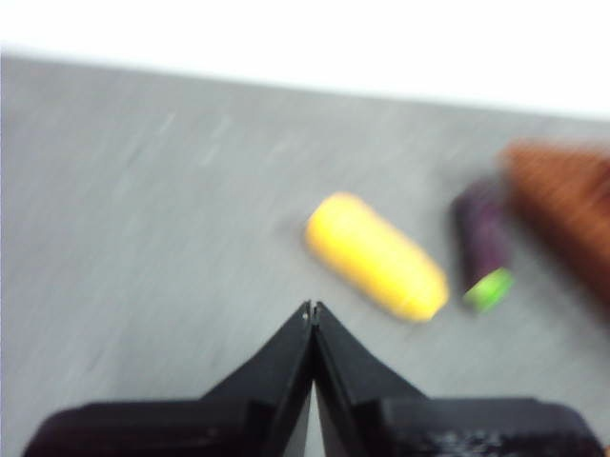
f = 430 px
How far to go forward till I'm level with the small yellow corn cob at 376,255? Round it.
20cm from the fingertips.
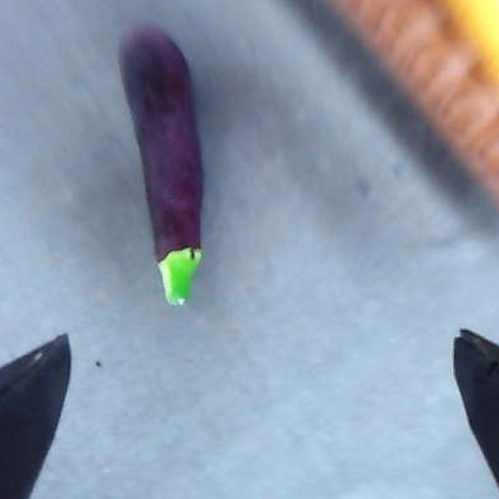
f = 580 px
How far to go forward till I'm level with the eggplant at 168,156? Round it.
22cm from the fingertips.
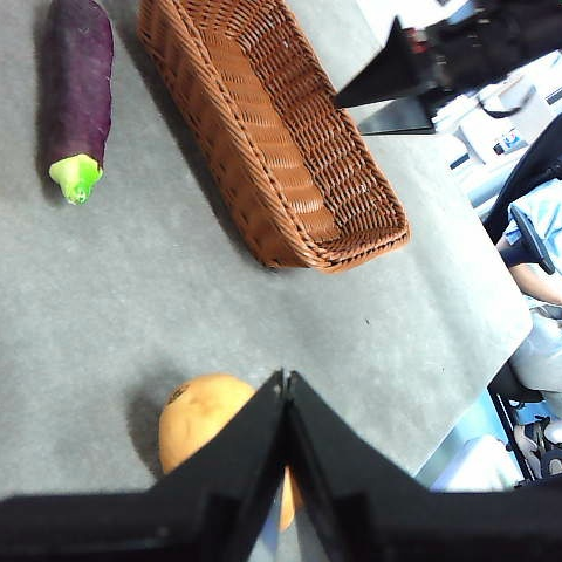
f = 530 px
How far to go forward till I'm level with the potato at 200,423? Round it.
10cm from the fingertips.
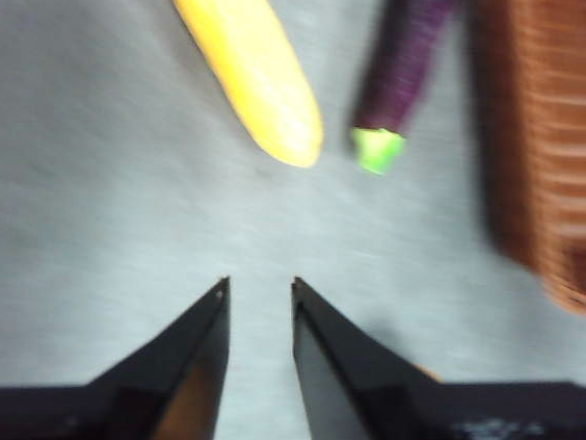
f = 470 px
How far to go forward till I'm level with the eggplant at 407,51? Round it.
20cm from the fingertips.
